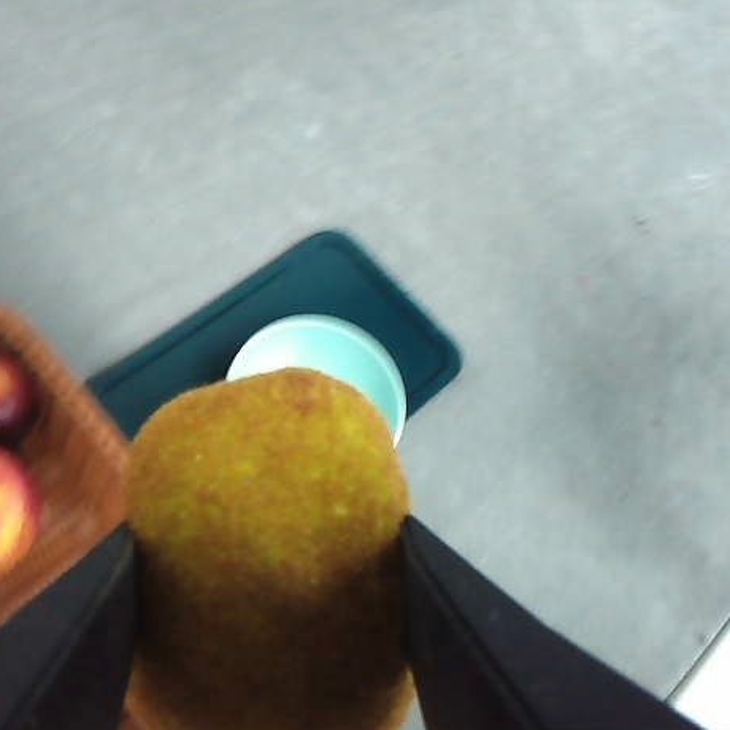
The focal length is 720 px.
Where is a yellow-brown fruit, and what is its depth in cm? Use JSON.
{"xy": [268, 543], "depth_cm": 10.5}
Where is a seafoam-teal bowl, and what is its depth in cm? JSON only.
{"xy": [332, 353], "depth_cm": 51.6}
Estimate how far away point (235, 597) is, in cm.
10.5
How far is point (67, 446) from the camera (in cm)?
46.1
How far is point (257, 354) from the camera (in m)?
0.50
